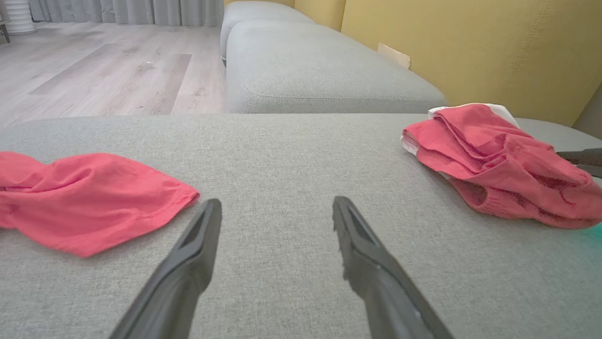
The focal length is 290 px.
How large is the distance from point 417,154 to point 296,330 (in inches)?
9.81

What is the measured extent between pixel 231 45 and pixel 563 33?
1051mm

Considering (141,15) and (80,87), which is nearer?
(80,87)

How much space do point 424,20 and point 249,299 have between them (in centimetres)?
104.2

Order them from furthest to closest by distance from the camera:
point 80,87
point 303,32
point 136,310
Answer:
1. point 80,87
2. point 303,32
3. point 136,310

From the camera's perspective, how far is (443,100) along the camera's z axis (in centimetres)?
78.4

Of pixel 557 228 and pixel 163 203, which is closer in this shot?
pixel 163 203

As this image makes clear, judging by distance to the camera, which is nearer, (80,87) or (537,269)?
(537,269)

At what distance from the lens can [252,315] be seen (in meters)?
0.179

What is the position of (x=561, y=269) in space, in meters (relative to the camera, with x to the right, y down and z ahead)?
(0.219, 0.084, 0.247)

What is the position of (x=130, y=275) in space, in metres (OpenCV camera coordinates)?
(-0.118, 0.074, 0.185)

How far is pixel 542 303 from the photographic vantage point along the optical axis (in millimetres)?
219

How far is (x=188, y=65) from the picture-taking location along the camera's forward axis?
6.448ft

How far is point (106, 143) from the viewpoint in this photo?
0.321 meters

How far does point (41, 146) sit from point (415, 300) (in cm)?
41.6

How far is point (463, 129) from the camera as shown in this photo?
32.2 cm

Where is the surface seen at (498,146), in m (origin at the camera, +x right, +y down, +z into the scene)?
(0.179, -0.020, 0.273)

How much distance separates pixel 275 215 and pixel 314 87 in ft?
1.630

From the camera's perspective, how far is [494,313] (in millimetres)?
206

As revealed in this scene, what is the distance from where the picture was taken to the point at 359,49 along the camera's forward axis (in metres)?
1.065

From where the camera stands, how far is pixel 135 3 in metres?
3.088

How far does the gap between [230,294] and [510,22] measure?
2.702 feet

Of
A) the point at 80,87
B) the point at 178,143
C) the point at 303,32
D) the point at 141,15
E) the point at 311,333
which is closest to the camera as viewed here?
the point at 311,333
